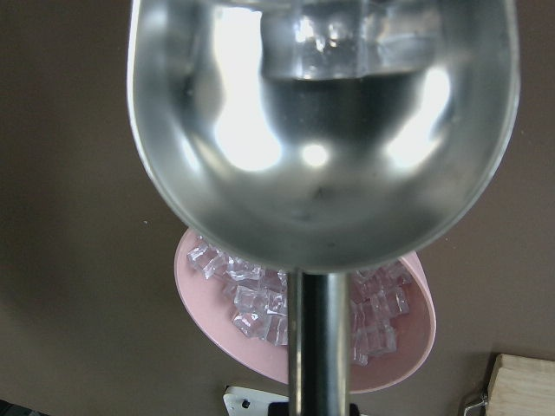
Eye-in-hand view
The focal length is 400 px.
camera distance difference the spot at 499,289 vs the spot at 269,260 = 24 cm
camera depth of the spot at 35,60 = 37 cm
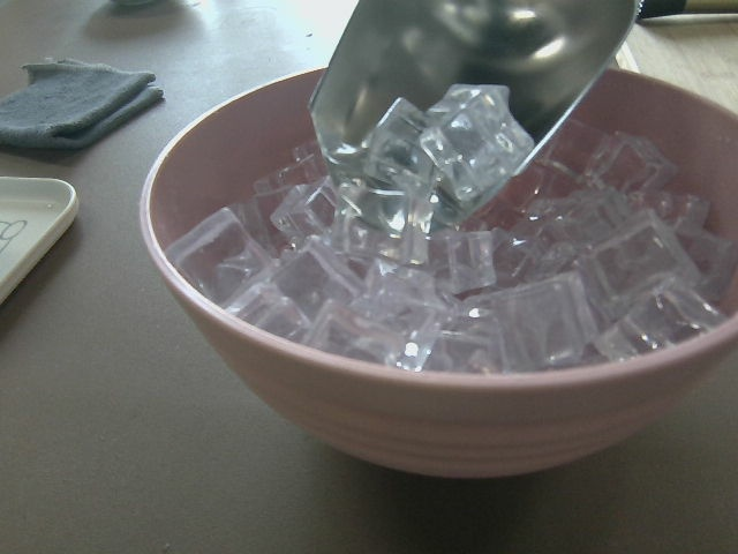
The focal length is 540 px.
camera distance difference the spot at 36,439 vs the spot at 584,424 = 11 cm
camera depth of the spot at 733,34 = 41 cm
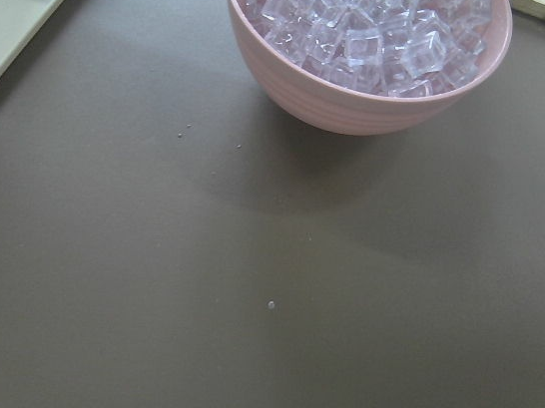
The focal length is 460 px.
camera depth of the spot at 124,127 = 35 cm
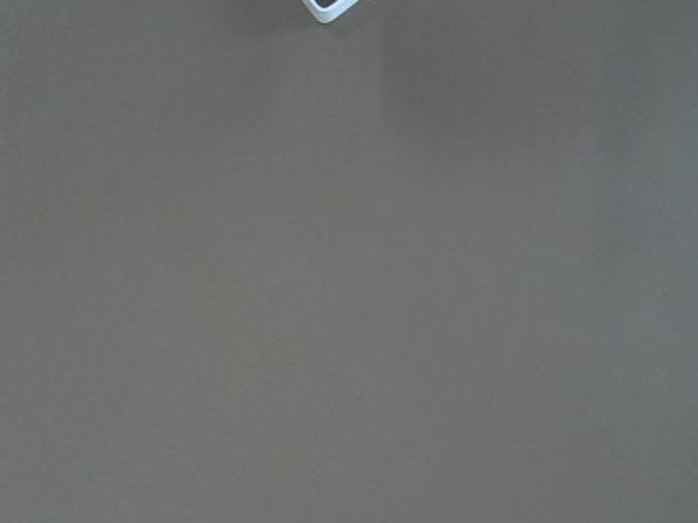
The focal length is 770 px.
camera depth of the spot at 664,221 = 36 cm
